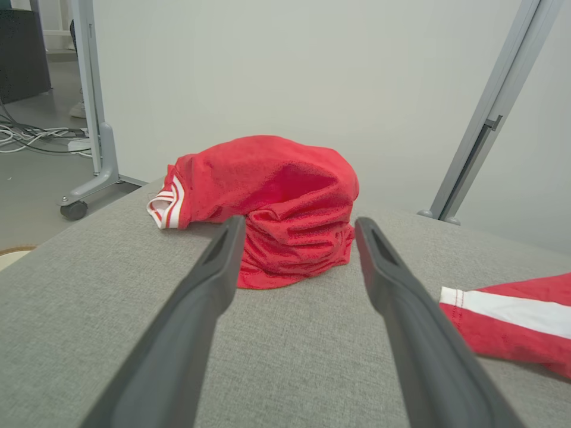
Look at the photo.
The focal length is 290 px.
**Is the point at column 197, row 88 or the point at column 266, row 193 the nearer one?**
The point at column 266, row 193.

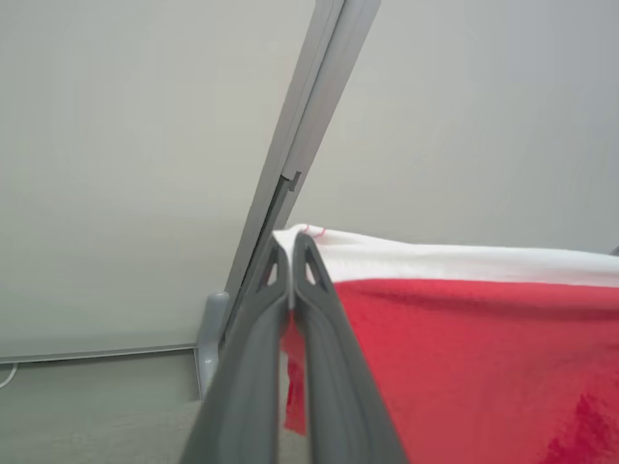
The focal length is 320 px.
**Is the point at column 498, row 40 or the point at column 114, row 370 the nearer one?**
The point at column 498, row 40.

